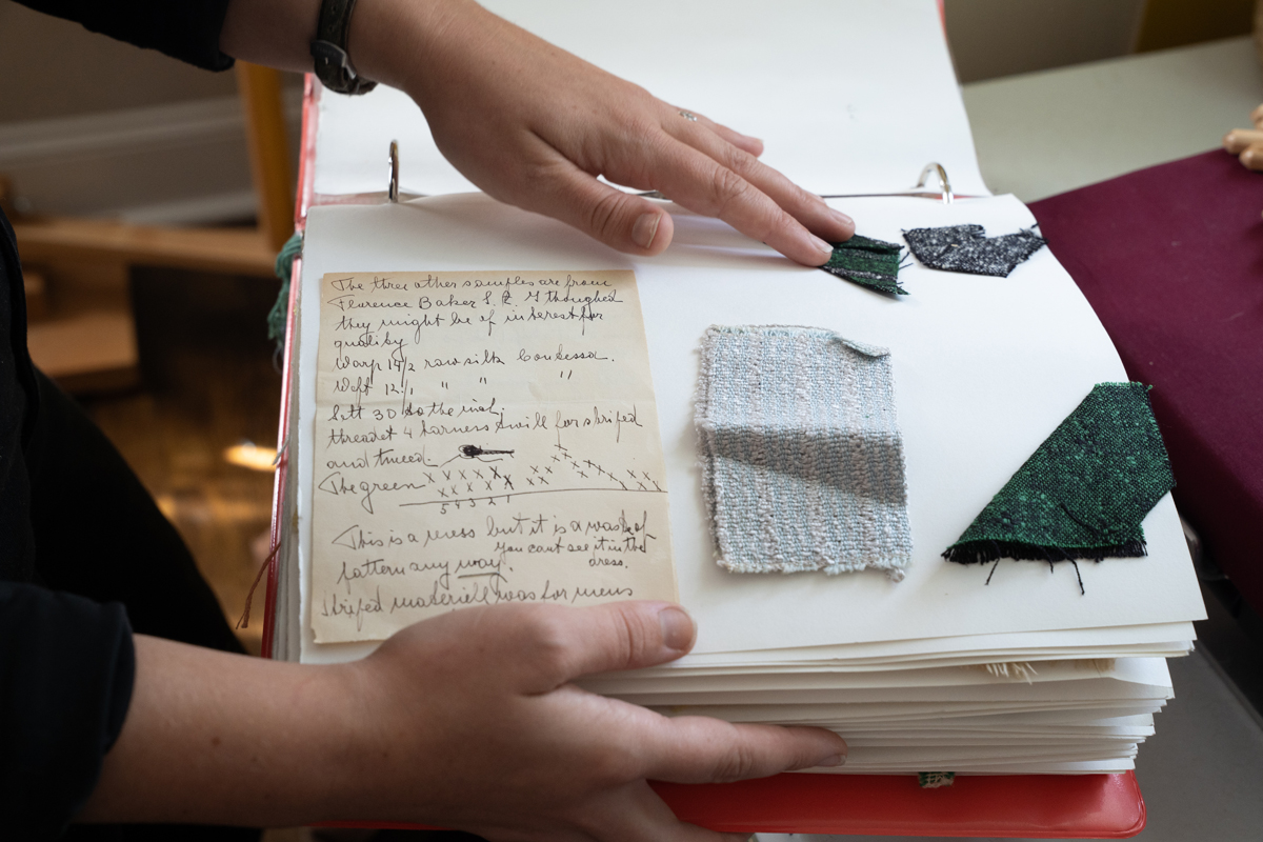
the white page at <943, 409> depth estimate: 41.2 cm.
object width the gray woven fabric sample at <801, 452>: 6.6 cm.
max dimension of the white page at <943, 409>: 31.7 cm.
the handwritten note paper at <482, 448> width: 13.1 cm.
